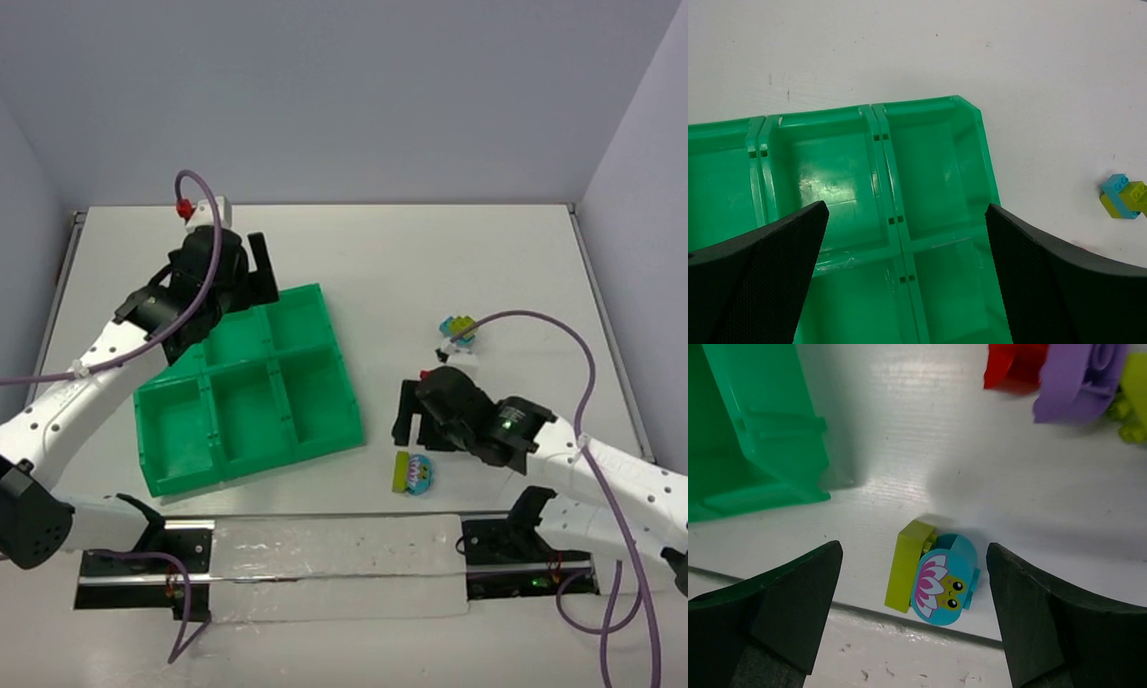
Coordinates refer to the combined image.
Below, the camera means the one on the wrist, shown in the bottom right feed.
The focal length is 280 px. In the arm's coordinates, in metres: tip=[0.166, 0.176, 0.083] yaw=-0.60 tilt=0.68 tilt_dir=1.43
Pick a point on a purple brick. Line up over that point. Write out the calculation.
Purple brick: pixel (1079, 376)
Where the gripper would land: (949, 514)
Offset right in the image ≈ 0.071 m
Offset up in the image ≈ 0.082 m
Image right, in the arm's axes = (cos(yaw), sin(yaw)) = (cos(-0.60), sin(-0.60)) = (0.825, -0.565)
Image up, in the arm's axes = (-sin(yaw), cos(yaw)) = (0.565, 0.825)
Move = offset right × image right + offset up × image up = 0.071 × (0.825, -0.565) + 0.082 × (0.565, 0.825) = (0.105, 0.028) m
New position = tip + move = (0.166, 0.176) + (0.105, 0.028) = (0.271, 0.204) m
Length of the move = √(0.105² + 0.028²) = 0.109 m
Already lined up (within 0.02 m)? 0.109 ≥ 0.02, so no
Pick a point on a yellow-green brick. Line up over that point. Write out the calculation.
Yellow-green brick: pixel (914, 566)
Where the gripper would land: (949, 514)
Offset right in the image ≈ -0.017 m
Offset up in the image ≈ -0.032 m
Image right, in the arm's axes = (cos(yaw), sin(yaw)) = (cos(-0.60), sin(-0.60)) = (0.825, -0.565)
Image up, in the arm's axes = (-sin(yaw), cos(yaw)) = (0.565, 0.825)
Move = offset right × image right + offset up × image up = -0.017 × (0.825, -0.565) + (-0.032) × (0.565, 0.825) = (-0.032, -0.017) m
New position = tip + move = (0.166, 0.176) + (-0.032, -0.017) = (0.134, 0.159) m
Length of the move = √((-0.032)² + (-0.017)²) = 0.036 m
Already lined up (within 0.02 m)? 0.036 ≥ 0.02, so no
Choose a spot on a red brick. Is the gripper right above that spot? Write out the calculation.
Red brick: pixel (1014, 362)
Where the gripper would land: (949, 514)
Offset right in the image ≈ 0.043 m
Offset up in the image ≈ 0.095 m
Image right, in the arm's axes = (cos(yaw), sin(yaw)) = (cos(-0.60), sin(-0.60)) = (0.825, -0.565)
Image up, in the arm's axes = (-sin(yaw), cos(yaw)) = (0.565, 0.825)
Move = offset right × image right + offset up × image up = 0.043 × (0.825, -0.565) + 0.095 × (0.565, 0.825) = (0.089, 0.054) m
New position = tip + move = (0.166, 0.176) + (0.089, 0.054) = (0.255, 0.230) m
Length of the move = √(0.089² + 0.054²) = 0.104 m
Lined up (within 0.02 m)? 0.104 ≥ 0.02, so no
